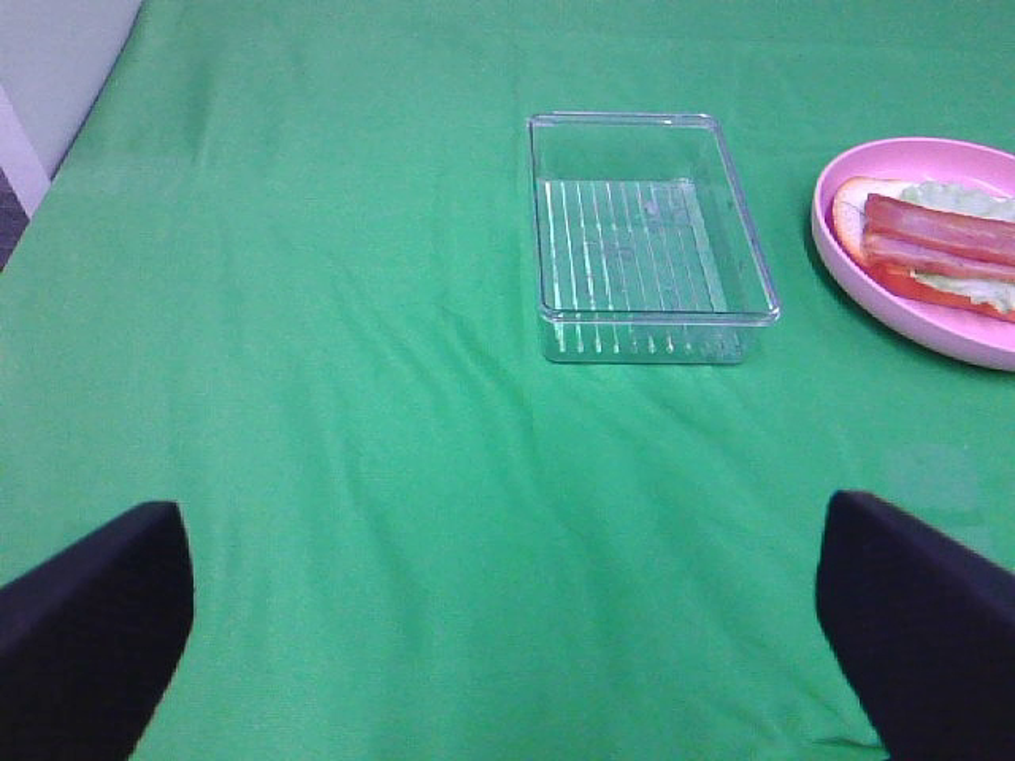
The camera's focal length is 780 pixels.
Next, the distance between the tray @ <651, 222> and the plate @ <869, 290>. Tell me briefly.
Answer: distance from the tray @ <651, 222> to the plate @ <869, 290> is roughly 14.9 centimetres
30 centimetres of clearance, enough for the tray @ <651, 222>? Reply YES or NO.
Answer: YES
